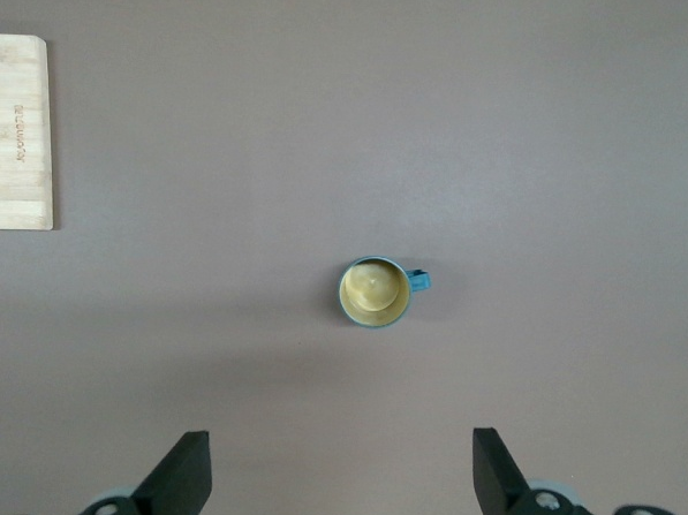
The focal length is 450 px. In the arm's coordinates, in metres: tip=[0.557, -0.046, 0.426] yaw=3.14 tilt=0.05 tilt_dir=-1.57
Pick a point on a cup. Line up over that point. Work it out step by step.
Cup: pixel (375, 288)
Spot straight below the gripper: (360, 298)
Error right in the image ≈ 0.019 m
Error up in the image ≈ 0.013 m
Image right, in the arm's axes = (cos(yaw), sin(yaw)) = (cos(3.14), sin(3.14)) = (-1.000, 0.002)
Image up, in the arm's axes = (-sin(yaw), cos(yaw)) = (-0.002, -1.000)
Move = error right × image right + error up × image up = 0.019 × (-1.000, 0.002) + 0.013 × (-0.002, -1.000) = (-0.019, -0.013) m
Goal = tip + move = (0.557, -0.046) + (-0.019, -0.013) = (0.538, -0.059) m
Distance to move = √((-0.019)² + (-0.013)²) = 0.023 m
Lined up to begin with (within 0.02 m)? 0.023 ≥ 0.02, so no
